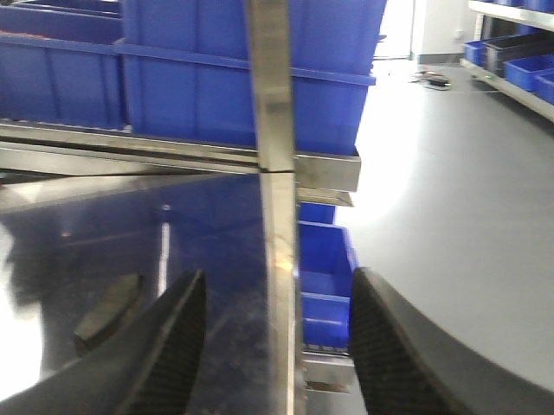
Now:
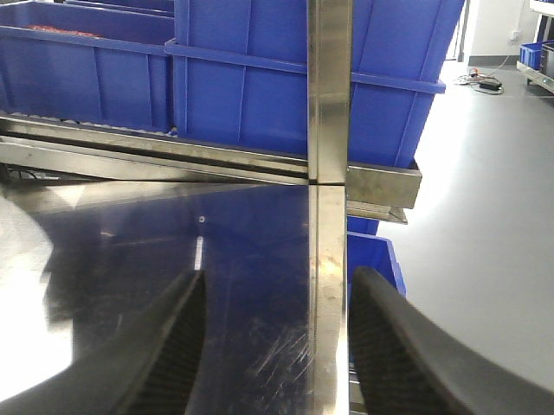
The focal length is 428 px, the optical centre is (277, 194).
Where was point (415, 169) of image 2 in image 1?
[356, 156]
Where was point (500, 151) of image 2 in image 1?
[447, 143]
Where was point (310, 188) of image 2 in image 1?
[261, 175]
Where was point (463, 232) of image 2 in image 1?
[414, 218]
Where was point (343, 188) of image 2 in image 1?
[291, 175]
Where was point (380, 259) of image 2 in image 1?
[338, 246]
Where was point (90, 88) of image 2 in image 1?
[43, 88]
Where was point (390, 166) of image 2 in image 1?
[334, 153]
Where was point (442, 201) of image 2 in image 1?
[395, 190]
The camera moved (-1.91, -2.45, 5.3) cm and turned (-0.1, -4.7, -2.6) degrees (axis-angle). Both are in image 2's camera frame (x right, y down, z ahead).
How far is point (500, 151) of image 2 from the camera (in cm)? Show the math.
In image 1: (447, 143)
Lens distortion: small
Corrected for the turn = (447, 143) rotated by (0.1, 4.7, 2.6) degrees = (491, 149)
Disparity in x = 491 - 500 = -9 px, too small to triangulate
Depth by eye ~ 258.8 cm
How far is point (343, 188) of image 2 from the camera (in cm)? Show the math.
In image 1: (291, 175)
Lens distortion: small
Corrected for the turn = (291, 175) rotated by (0.1, 4.7, 2.6) degrees = (327, 176)
Disparity in x = 327 - 343 = -16 px
Pixels from centre = 327 - 277 = 50 px
Depth = (focal length * move right - pixels from centre * move ahead) / disparity = (428 * (-1.91) - 50 * 5.3) / (-16) = (-817.48 - 265) / (-16) = -1082.48 / (-16) = 67.7 cm
